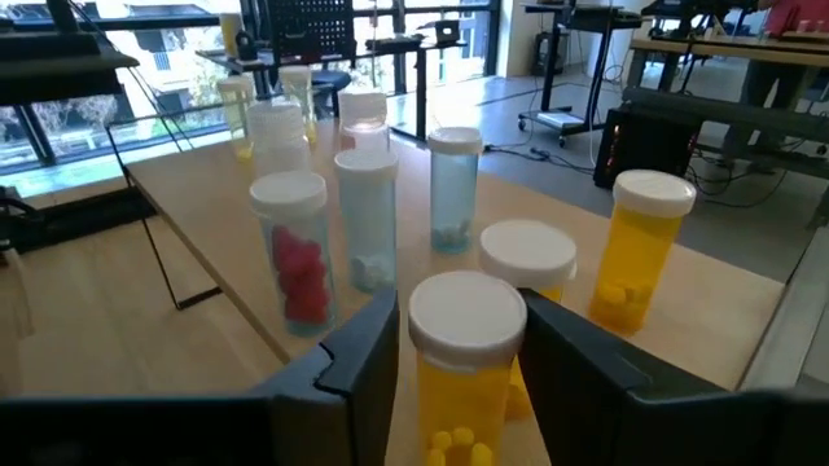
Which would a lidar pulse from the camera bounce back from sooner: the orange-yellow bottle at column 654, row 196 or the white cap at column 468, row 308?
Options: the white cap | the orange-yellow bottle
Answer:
the white cap
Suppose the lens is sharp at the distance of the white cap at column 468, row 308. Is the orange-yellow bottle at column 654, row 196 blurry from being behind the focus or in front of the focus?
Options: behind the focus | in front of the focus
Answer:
behind the focus
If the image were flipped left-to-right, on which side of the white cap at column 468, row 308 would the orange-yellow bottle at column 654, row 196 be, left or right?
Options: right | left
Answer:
left
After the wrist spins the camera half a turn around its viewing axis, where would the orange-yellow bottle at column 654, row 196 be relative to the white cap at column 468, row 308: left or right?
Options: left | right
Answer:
left
